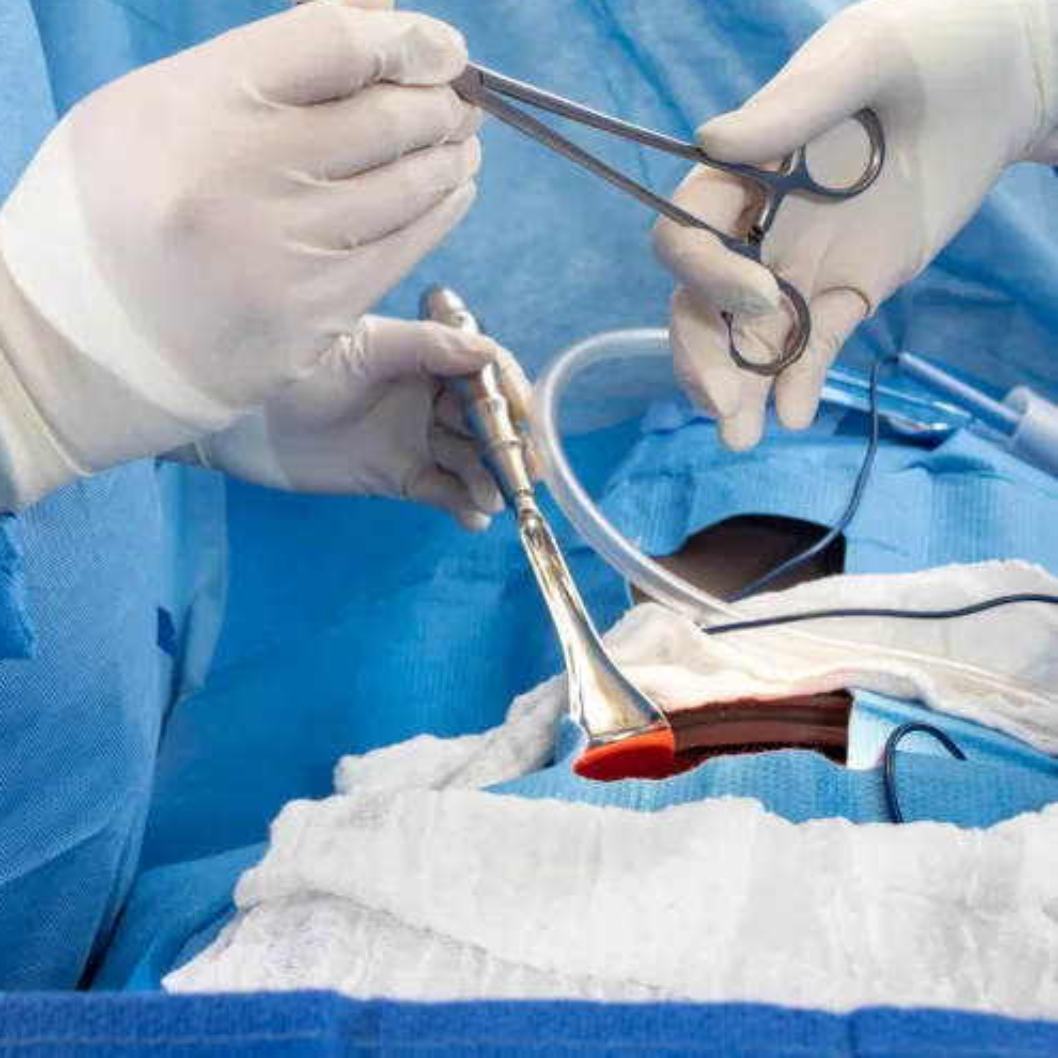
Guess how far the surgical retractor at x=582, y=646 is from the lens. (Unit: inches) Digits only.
26
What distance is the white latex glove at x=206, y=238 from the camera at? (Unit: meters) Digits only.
0.59
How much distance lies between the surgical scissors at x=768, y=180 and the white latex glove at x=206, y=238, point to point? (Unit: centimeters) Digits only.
20
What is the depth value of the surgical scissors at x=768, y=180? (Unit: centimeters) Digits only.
66
